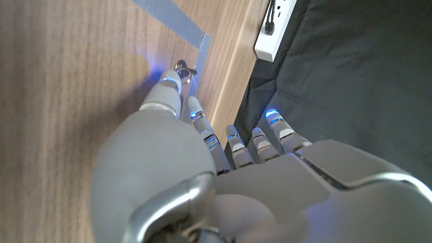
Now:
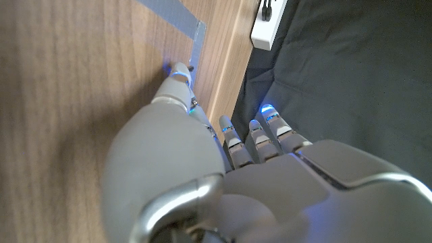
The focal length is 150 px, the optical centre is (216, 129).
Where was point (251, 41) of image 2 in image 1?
[255, 52]
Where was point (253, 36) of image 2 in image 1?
[256, 48]
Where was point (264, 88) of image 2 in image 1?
[267, 97]
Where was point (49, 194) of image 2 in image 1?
[69, 169]
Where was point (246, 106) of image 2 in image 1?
[248, 114]
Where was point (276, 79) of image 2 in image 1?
[278, 89]
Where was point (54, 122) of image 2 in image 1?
[80, 109]
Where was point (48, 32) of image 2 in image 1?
[85, 39]
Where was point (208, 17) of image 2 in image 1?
[213, 30]
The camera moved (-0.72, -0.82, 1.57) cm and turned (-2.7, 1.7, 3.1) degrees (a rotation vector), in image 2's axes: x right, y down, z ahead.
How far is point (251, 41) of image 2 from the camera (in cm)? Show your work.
Match in image 1: (255, 52)
Lens distortion: small, but non-square pixels can throw off triangulation
Estimated depth ≈ 36.5 cm
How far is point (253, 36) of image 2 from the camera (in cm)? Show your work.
Match in image 1: (256, 48)
Lens distortion: small, but non-square pixels can throw off triangulation
Estimated depth ≈ 33.6 cm
